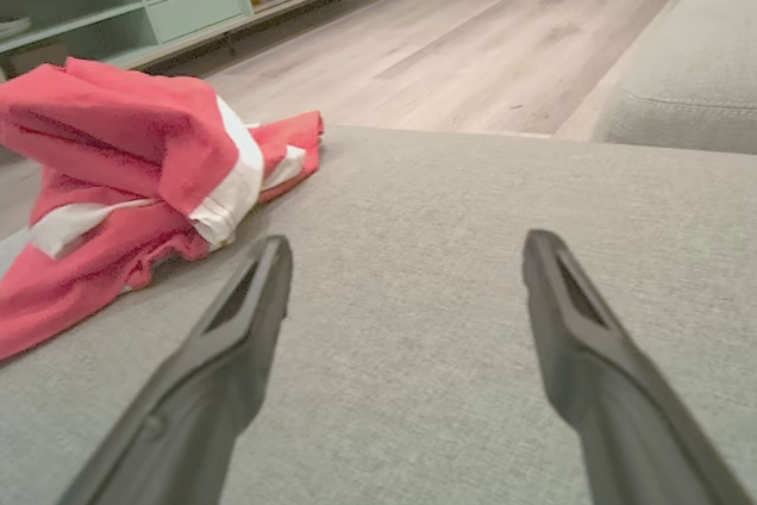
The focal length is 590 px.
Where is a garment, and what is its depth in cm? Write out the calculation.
Position in the image: (148, 153)
Edge pixels: (32, 70), (146, 282)
Size in the image = sqrt((146 - 32)^2 + (282 - 70)^2) = 241 px
True size: about 13.9 cm
Depth = focal length * true size / size in the image = 590 * 13.9 / 241 = 34.0 cm
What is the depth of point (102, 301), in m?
0.314
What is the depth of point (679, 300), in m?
0.234
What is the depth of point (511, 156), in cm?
40.2
